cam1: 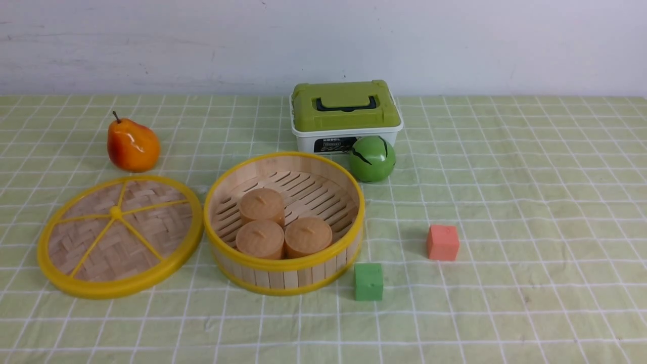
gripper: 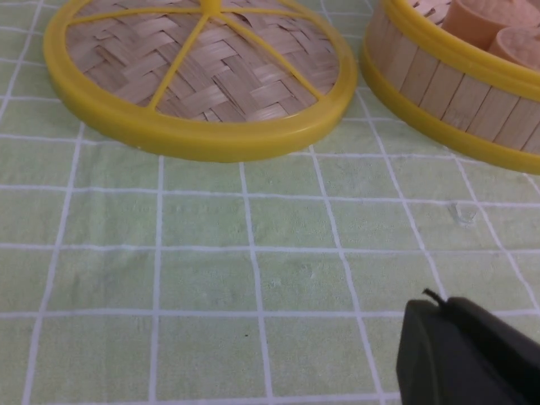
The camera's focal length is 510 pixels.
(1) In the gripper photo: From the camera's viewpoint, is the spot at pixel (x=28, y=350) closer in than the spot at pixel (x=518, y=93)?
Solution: Yes.
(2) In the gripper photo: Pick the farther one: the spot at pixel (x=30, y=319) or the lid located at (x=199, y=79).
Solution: lid located at (x=199, y=79)
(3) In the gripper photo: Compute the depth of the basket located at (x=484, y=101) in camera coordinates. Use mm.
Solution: 327
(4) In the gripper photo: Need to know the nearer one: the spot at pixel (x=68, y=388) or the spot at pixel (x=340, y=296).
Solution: spot at pixel (x=68, y=388)
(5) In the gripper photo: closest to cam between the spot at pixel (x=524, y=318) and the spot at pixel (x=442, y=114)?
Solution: spot at pixel (x=524, y=318)
